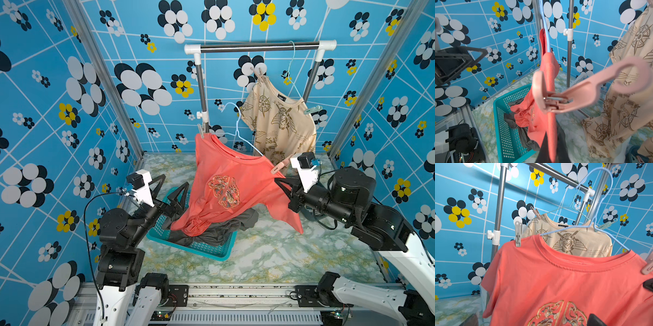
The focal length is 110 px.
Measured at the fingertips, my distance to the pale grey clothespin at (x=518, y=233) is 21 centimeters.
